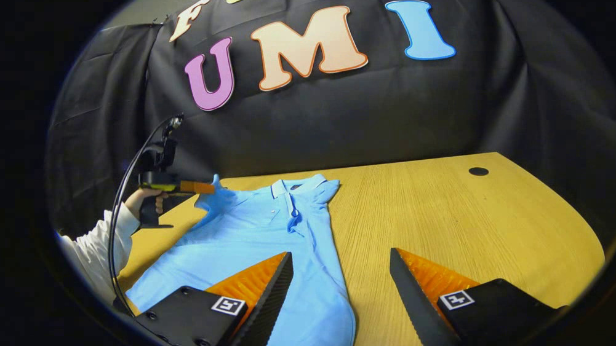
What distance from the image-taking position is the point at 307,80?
0.561 metres

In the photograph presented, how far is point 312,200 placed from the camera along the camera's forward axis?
0.446m

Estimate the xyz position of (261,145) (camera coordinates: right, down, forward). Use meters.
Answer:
(-0.174, -0.114, 0.708)

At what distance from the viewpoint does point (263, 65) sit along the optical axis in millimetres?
573

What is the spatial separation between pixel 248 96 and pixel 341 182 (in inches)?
18.31

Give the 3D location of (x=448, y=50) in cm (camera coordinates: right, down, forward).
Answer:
(40.3, -42.7, 36.6)

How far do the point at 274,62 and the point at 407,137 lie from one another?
1.702 ft

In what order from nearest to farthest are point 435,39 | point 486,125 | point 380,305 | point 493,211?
point 380,305 < point 493,211 < point 435,39 < point 486,125

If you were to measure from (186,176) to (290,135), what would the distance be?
0.604 metres

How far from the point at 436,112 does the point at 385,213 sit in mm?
400

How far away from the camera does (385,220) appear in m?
0.319

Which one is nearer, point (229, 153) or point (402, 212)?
point (402, 212)

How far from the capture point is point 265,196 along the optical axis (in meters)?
0.546

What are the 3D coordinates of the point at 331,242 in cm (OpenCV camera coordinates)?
(3.4, 12.4, 29.2)

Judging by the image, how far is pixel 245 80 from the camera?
0.608 meters

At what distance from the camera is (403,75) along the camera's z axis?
0.461 m

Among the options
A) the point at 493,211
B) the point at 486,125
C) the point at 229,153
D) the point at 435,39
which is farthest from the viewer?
the point at 229,153

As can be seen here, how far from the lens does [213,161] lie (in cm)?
81.0

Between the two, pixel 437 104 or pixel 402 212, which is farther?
pixel 437 104

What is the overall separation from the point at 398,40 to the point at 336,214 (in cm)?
58.4

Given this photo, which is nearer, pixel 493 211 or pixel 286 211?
pixel 493 211

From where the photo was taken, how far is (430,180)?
1.340 feet

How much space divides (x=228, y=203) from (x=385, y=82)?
1.971ft
